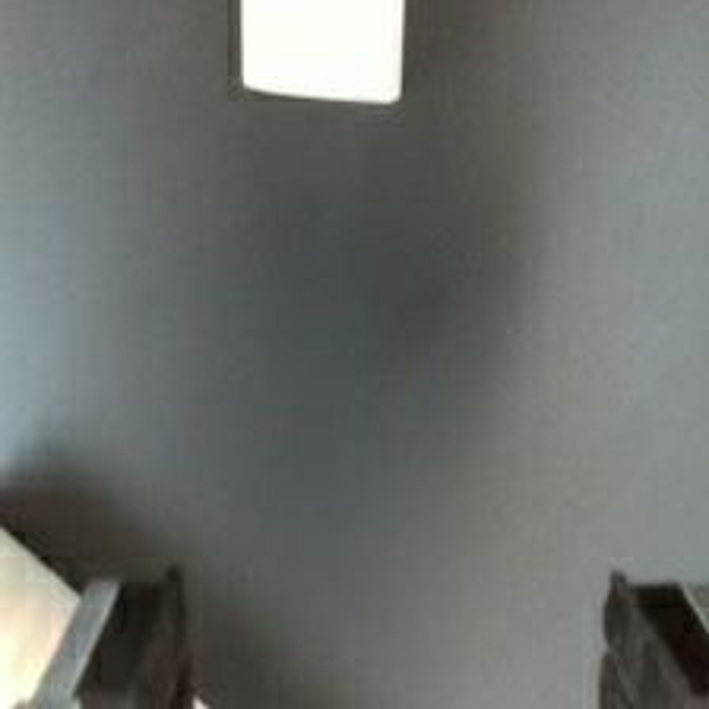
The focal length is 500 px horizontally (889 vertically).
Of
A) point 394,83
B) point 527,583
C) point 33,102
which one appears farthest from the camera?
point 527,583

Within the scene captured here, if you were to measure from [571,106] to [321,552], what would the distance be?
3.75 inches

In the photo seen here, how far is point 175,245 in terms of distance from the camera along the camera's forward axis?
132 mm

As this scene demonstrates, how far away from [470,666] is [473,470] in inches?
1.40

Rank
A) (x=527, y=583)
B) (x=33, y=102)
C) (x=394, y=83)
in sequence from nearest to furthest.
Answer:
(x=394, y=83), (x=33, y=102), (x=527, y=583)

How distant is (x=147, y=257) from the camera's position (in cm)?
13.2

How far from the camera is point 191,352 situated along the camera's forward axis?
136 mm

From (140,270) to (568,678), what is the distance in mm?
139

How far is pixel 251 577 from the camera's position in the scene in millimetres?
146

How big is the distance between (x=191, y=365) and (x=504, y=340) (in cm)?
8.5

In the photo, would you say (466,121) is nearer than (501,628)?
Yes

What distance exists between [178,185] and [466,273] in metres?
0.076

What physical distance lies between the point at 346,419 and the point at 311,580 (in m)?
0.030

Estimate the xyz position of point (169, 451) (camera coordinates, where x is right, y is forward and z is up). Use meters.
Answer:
(-0.053, 0.140, -0.016)

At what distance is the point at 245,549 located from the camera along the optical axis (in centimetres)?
14.5

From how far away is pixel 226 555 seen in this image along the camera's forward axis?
0.145 meters

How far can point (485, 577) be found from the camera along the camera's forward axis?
14.6cm

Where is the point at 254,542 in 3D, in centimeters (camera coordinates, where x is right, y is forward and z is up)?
(-3.0, 14.4, -3.2)

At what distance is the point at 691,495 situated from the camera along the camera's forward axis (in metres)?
0.143

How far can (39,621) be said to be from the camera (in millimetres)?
135

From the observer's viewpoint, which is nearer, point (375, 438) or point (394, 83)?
point (394, 83)

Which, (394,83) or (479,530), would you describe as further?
(479,530)

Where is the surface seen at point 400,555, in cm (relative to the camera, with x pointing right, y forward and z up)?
(1.2, 14.5, -3.4)
